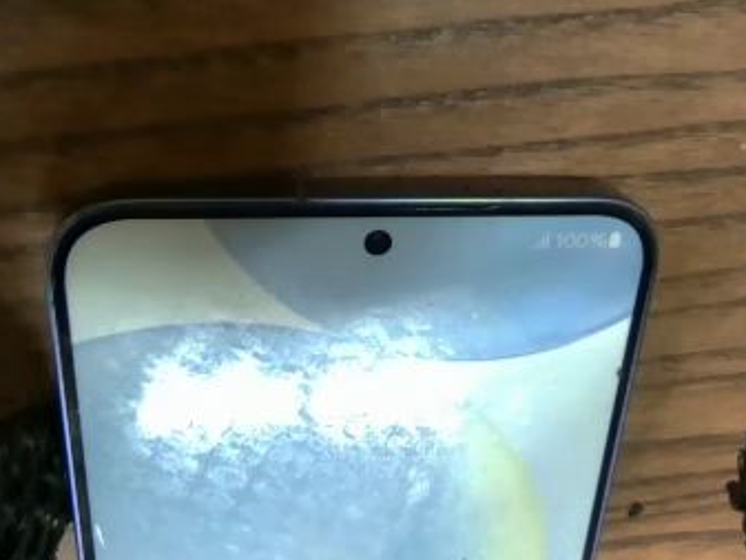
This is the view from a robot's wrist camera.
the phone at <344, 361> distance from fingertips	1.5 centimeters
